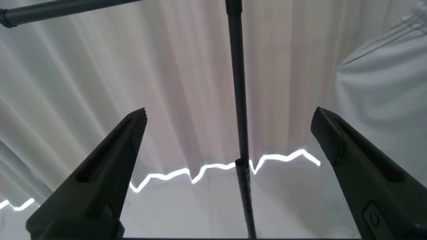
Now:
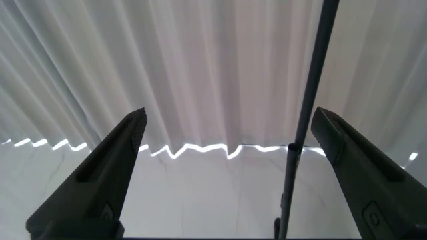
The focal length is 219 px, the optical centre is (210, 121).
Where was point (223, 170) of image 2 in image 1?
[190, 195]
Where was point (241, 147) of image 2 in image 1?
[205, 168]
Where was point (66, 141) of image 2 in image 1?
[6, 201]
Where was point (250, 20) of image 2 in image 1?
[188, 46]
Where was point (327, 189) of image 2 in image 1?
[290, 191]
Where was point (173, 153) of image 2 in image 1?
[136, 186]
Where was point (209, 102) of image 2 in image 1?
[163, 129]
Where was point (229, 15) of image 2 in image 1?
[167, 44]
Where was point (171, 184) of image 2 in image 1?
[138, 222]
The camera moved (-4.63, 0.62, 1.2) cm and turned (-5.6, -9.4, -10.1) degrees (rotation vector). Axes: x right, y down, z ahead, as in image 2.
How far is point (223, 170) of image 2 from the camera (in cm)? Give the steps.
Same point in image 1: (190, 195)
Lens distortion: small
Corrected for the turn = (190, 195) rotated by (5.6, 9.4, 10.1) degrees = (215, 170)
Shift in x = 215 - 223 = -8 px, too small to triangulate
Depth by eye ~ 126.3 cm
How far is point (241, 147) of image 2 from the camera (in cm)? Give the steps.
Same point in image 1: (205, 168)
Lens distortion: small
Corrected for the turn = (205, 168) rotated by (5.6, 9.4, 10.1) degrees = (235, 148)
Shift in x = 235 - 241 = -6 px, too small to triangulate
Depth by eye ~ 136.5 cm
